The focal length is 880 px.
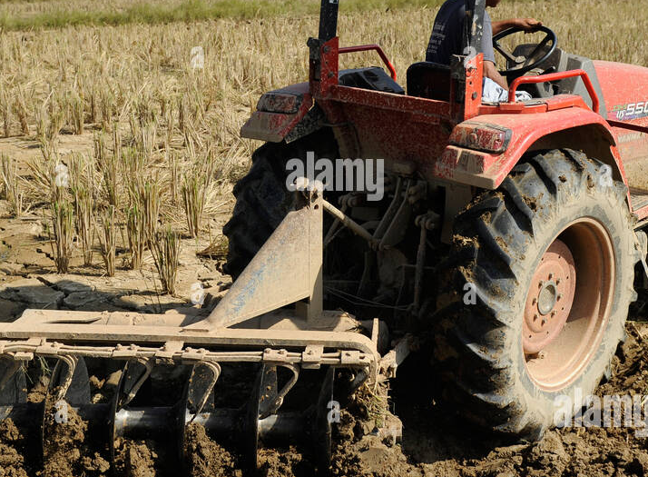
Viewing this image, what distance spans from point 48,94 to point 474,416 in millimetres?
6966

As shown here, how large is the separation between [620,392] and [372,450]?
1629 millimetres

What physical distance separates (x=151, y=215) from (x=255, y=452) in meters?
2.68

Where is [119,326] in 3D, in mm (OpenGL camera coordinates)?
(-751, -323, -3240)

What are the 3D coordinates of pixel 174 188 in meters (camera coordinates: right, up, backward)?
(-1.06, 0.36, -6.25)

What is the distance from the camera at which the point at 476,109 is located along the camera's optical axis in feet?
11.0

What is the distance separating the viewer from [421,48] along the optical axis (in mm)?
11791

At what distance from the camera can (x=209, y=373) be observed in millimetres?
3144

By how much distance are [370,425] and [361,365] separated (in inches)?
8.6

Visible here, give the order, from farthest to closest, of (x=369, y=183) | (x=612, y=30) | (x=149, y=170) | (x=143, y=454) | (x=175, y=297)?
(x=612, y=30) → (x=149, y=170) → (x=175, y=297) → (x=369, y=183) → (x=143, y=454)

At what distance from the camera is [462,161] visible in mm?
3168

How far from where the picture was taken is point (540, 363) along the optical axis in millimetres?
3814

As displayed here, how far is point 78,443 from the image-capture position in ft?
10.3

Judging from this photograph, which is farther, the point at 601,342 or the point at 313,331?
the point at 601,342

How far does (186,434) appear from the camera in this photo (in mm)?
3104

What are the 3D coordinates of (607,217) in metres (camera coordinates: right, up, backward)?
(1.20, 0.09, -3.68)

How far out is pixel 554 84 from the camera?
432 cm

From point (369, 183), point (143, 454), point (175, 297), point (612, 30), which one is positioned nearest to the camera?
point (143, 454)

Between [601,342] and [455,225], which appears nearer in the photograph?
[455,225]

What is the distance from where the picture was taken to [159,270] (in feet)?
16.5

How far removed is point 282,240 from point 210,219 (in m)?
2.89

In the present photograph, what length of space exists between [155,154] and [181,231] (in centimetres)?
172

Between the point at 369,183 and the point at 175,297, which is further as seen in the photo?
the point at 175,297
